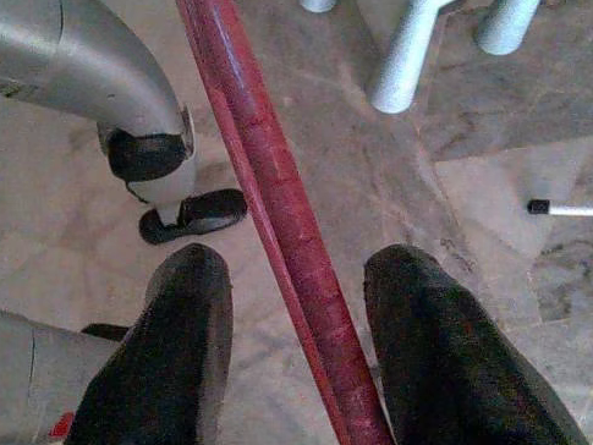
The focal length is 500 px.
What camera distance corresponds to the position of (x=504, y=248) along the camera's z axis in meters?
0.849

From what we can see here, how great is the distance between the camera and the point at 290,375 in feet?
2.565

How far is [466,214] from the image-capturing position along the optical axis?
865mm

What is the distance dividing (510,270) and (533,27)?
0.474m

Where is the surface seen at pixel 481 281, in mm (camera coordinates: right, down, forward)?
(299, 97, 831)

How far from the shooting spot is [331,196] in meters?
0.870

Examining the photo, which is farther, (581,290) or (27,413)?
(581,290)

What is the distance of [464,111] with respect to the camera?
0.923 metres

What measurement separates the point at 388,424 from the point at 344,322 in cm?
1.9

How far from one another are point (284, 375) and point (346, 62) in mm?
579

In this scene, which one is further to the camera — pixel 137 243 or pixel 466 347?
pixel 137 243

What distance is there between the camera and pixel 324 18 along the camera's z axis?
3.214 feet

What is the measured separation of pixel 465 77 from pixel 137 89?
703mm

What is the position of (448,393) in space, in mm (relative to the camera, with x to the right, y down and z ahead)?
(19, 21, 63)

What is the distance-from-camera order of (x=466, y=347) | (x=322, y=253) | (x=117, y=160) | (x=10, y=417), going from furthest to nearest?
(x=117, y=160) → (x=10, y=417) → (x=322, y=253) → (x=466, y=347)

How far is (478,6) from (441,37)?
0.328 feet

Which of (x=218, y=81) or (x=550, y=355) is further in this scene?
(x=550, y=355)

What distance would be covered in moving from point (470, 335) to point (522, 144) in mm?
932

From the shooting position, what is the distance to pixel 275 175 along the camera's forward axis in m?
0.097

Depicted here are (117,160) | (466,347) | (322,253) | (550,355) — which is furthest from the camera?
(550,355)

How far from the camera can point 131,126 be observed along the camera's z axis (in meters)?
0.458

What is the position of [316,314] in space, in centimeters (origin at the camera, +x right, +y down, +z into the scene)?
(0.3, 1.7, 9.1)

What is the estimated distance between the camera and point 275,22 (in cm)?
97.9
